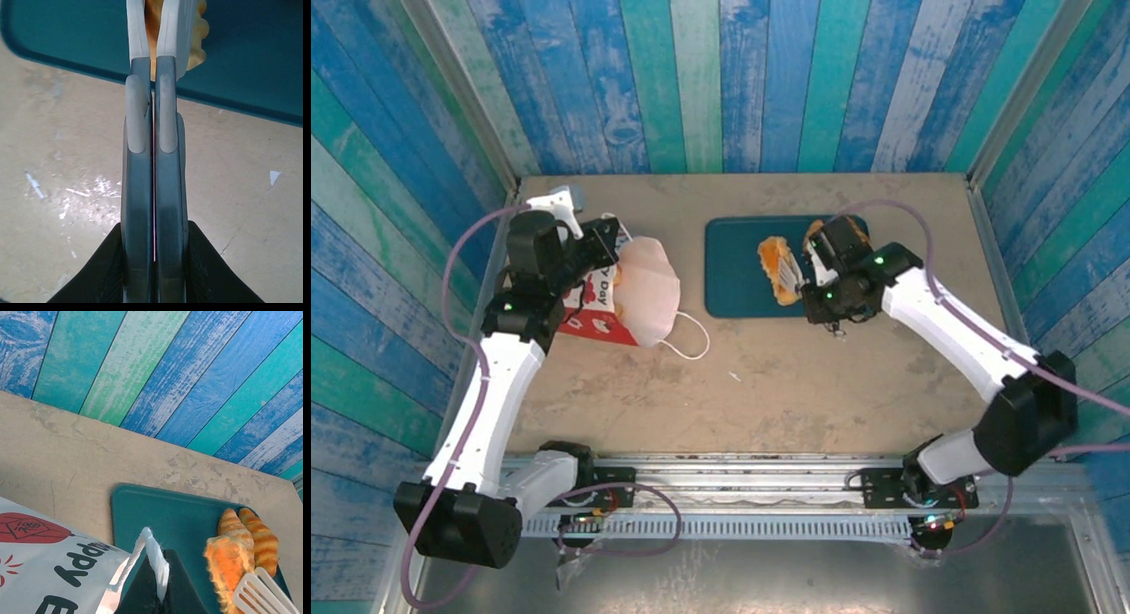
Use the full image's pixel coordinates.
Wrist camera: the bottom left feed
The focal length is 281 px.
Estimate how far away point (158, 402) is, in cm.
60.3
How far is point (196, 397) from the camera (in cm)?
60.8
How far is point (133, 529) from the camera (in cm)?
46.8
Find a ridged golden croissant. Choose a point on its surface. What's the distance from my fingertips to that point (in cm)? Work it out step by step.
Where the fingertips would meet: at (161, 565), depth: about 9.5 cm
Ridged golden croissant: at (260, 539), depth: about 56.9 cm
Forward = object depth - fingertip depth = 56.9 - 9.5 = 47.4 cm
Right of the fingertips: about 20.5 cm
Down from the fingertips: about 11.3 cm
Distance = sqrt(forward^2 + right^2 + down^2) = sqrt(47.4^2 + 20.5^2 + 11.3^2) = 52.9 cm
